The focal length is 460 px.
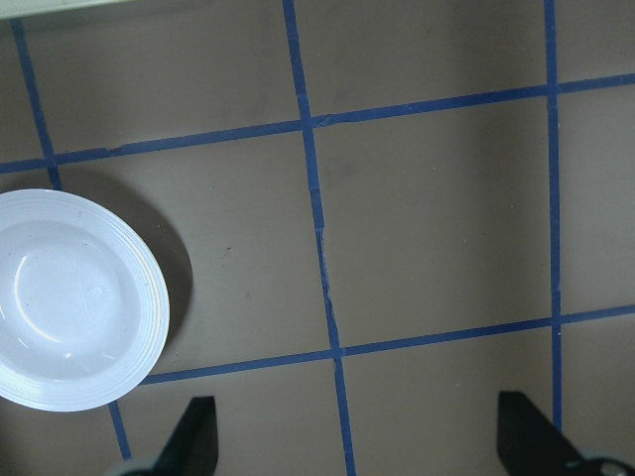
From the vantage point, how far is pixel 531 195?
0.463 metres

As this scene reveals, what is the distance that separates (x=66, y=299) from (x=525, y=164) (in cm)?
47.6

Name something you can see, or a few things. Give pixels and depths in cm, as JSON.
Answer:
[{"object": "white round plate", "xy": [70, 298], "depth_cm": 46.1}]

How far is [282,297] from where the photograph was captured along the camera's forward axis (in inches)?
18.76

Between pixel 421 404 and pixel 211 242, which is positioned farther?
pixel 421 404

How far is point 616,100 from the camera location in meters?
0.445

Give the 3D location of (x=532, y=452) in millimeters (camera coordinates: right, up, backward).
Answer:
(56, -57, -122)

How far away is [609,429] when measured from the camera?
528 mm

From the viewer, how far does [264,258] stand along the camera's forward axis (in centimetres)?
46.6

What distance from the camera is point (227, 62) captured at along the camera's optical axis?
424 millimetres

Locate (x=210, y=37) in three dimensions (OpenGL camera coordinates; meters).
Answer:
(-0.099, 0.182, -0.418)

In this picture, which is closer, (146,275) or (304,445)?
(146,275)

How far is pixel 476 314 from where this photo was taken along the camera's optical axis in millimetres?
490

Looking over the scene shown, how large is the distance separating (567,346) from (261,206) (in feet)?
1.189

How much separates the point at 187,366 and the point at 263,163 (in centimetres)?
23.0

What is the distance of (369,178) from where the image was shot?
1.486ft

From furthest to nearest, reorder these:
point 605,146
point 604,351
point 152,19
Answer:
point 604,351 > point 605,146 > point 152,19

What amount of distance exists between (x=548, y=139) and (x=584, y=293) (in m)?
0.170
